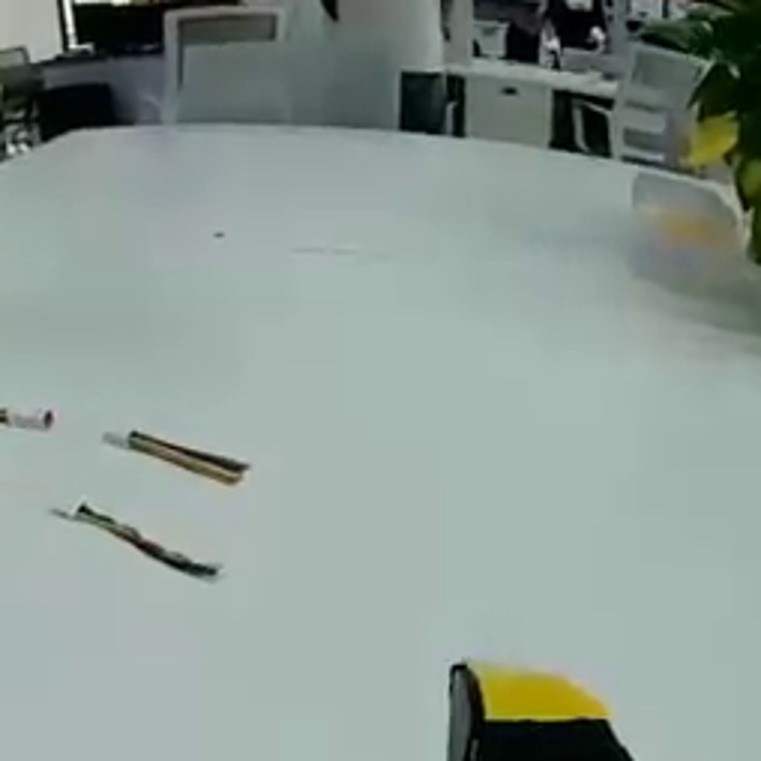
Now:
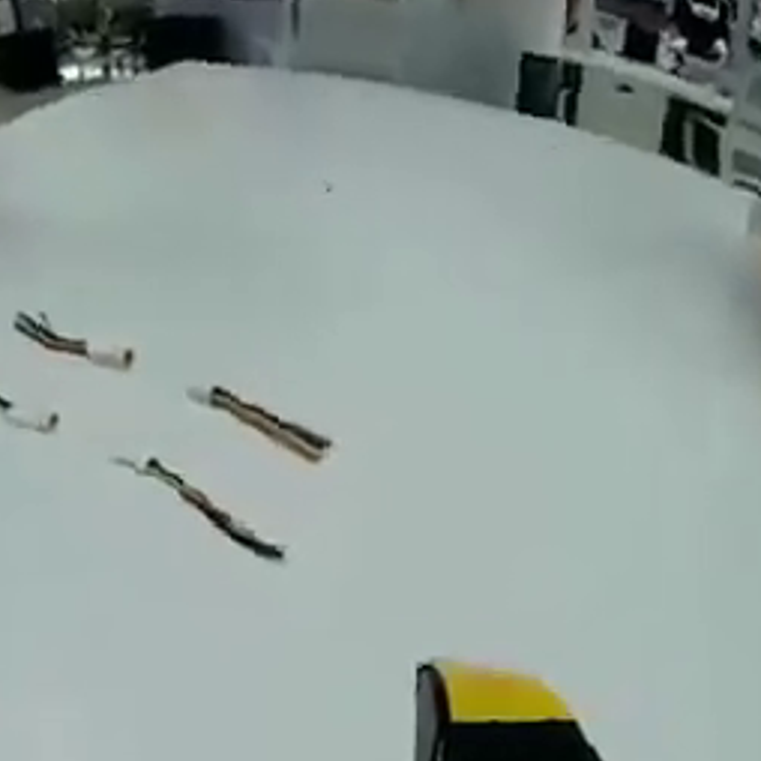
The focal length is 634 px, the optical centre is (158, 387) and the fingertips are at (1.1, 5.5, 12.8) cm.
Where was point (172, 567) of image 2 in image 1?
[110, 602]
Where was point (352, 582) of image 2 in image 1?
[284, 591]
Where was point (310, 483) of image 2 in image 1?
[232, 505]
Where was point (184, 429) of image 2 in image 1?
[107, 473]
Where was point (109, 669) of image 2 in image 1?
[66, 701]
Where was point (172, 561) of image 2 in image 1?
[109, 597]
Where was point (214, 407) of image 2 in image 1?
[132, 449]
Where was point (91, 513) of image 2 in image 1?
[29, 564]
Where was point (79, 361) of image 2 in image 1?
[2, 427]
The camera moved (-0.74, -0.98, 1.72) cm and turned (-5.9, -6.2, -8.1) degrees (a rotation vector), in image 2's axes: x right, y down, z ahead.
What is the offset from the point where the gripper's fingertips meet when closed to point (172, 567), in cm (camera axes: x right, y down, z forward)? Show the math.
Same point in image 1: (110, 602)
Lens distortion: too large to triangulate
Estimated depth ~ 24.6 cm
Right of the camera ~ 0.5 cm
Down from the camera ~ 7.2 cm
Offset = (right, down, depth) - fingertips = (0.5, 7.2, 24.6) - (1.1, 5.5, 12.8) = (-0.6, 1.7, 11.8) cm
Is that point where the fingertips would close? no
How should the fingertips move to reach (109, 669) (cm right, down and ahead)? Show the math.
Same point in image 1: (66, 701)
Lens distortion: too large to triangulate
Estimated depth ~ 21.1 cm
Right of the camera ~ -1.8 cm
Down from the camera ~ 10.1 cm
Offset = (right, down, depth) - fingertips = (-1.8, 10.1, 21.1) - (1.1, 5.5, 12.8) = (-2.9, 4.6, 8.3) cm
Is that point where the fingertips would close? no
